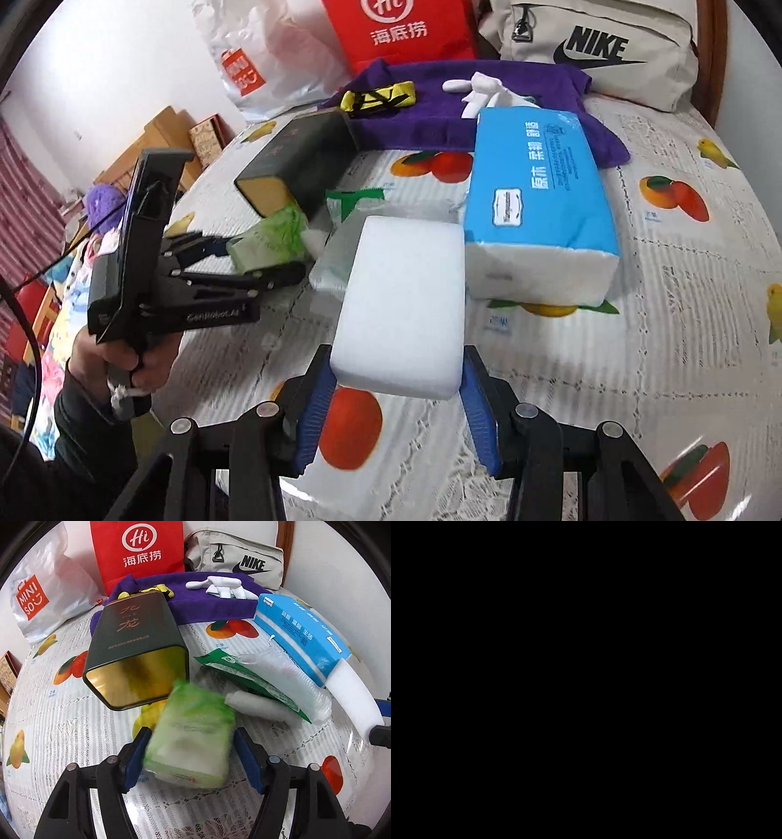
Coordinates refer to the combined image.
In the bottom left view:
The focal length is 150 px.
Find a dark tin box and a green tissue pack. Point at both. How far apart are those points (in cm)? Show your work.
Dark tin box: at (137, 651), depth ≈ 8.9 cm
Green tissue pack: at (189, 741), depth ≈ 9.1 cm
Difference across the image ≈ 6.7 cm
Depth difference = 9.1 − 8.9 = 0.2 cm
Total distance = √(difference across the image² + depth difference²) = √(6.7² + 0.2²) = 6.7 cm
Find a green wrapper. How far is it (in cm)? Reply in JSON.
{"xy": [244, 672], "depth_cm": 13.1}
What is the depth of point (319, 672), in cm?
13.7
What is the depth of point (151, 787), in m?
0.096
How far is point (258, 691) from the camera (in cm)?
12.0
